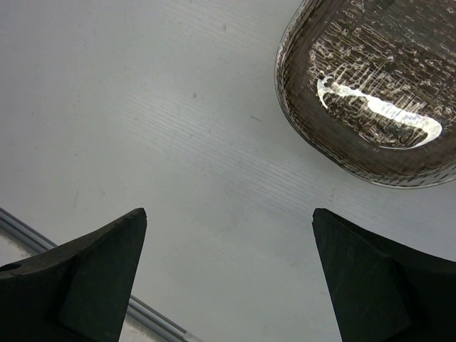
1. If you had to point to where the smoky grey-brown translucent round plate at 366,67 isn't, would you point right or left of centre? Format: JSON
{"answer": "left"}
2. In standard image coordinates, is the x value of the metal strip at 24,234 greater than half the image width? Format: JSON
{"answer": "no"}
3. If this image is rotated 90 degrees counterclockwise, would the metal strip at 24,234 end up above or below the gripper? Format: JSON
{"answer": "below"}
